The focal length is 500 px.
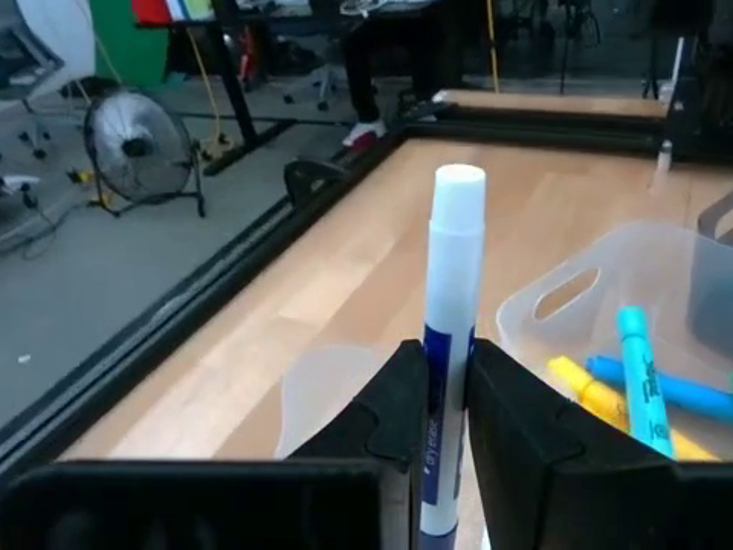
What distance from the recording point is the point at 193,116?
13.141 feet

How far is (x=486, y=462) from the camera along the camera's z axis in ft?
0.303

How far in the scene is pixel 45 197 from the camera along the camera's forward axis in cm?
346.5

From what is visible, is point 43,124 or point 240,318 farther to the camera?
point 43,124

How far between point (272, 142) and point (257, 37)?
95.9cm

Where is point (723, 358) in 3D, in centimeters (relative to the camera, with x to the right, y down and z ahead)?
(22.9, 5.4, 29.9)

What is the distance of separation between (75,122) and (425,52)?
377.4 centimetres

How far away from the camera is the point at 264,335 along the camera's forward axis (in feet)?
1.334

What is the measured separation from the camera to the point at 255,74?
157.28 inches

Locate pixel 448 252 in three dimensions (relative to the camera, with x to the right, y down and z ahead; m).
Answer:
(0.015, -0.004, 0.091)

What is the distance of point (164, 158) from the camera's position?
2.884 metres

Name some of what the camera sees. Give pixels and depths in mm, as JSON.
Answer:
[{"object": "blue marker", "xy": [442, 330], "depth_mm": 95}]

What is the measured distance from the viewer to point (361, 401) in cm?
7.6

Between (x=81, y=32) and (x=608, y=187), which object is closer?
(x=608, y=187)

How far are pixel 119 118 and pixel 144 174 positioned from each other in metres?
0.327

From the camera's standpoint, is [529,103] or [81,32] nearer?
[529,103]

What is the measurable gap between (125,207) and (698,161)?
10.507ft

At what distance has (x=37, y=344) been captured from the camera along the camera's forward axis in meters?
2.135
